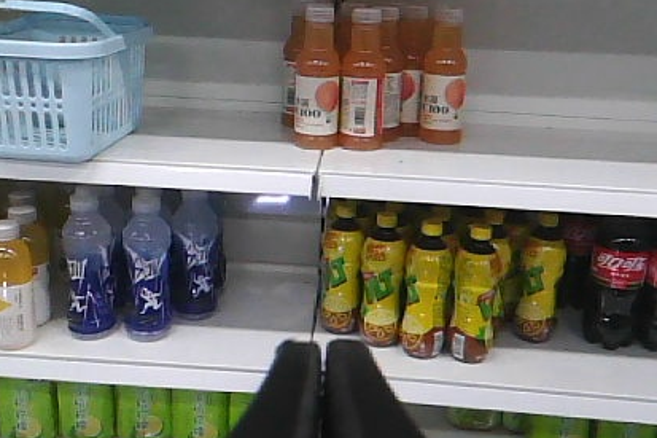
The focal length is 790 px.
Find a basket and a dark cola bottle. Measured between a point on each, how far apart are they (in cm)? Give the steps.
Basket: at (51, 75), depth ≈ 95.6 cm
Dark cola bottle: at (621, 250), depth ≈ 116.2 cm
Gap in the image plane ≈ 79.9 cm
Depth gap = 116.2 - 95.6 = 20.6 cm
Total distance = √(gap in the image plane² + depth gap²) = √(79.9² + 20.6²) = 82.5 cm
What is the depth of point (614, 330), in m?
1.197
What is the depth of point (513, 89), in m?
1.316
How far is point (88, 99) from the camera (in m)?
0.983
